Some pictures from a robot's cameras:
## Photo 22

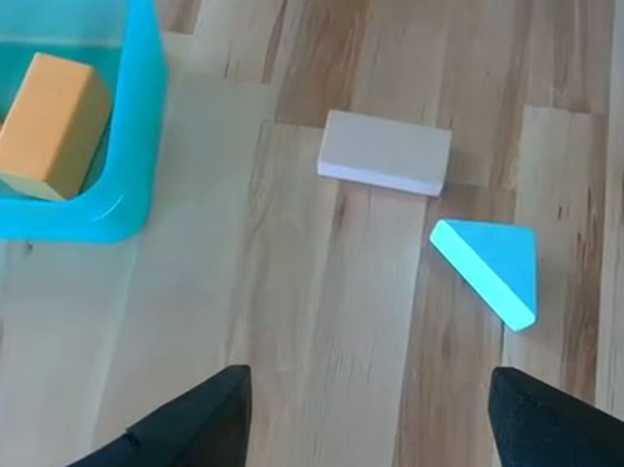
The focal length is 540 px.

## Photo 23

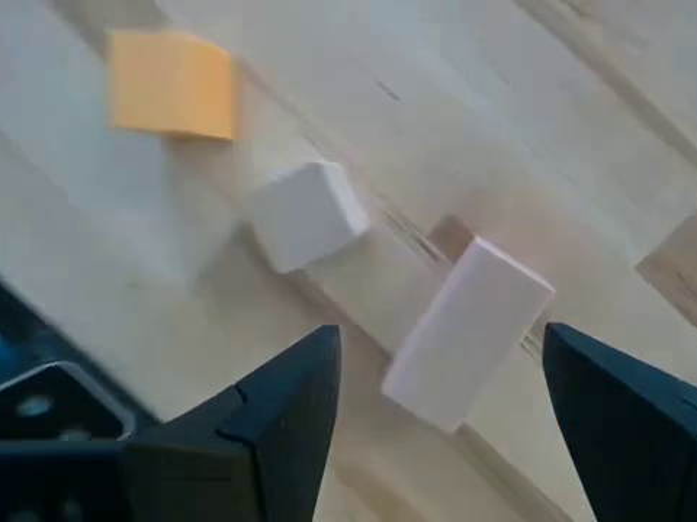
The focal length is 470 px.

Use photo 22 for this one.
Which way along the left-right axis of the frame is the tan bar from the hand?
left

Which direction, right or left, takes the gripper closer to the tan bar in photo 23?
right

